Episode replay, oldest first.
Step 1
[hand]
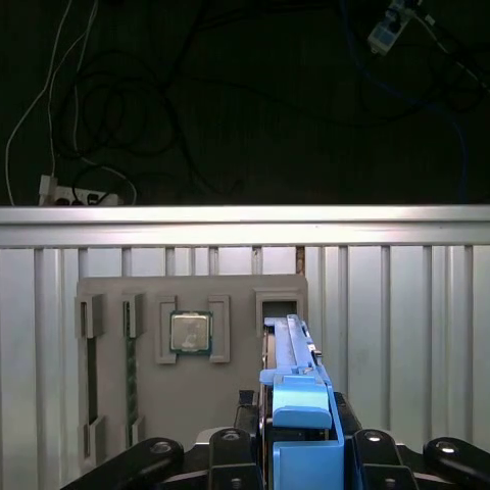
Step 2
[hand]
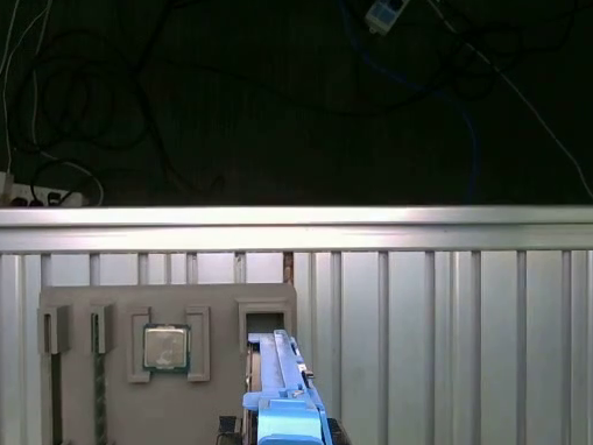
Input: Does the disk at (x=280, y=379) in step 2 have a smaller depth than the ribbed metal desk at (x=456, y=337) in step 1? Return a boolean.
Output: True
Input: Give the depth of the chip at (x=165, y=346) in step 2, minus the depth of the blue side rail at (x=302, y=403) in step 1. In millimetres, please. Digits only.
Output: 235
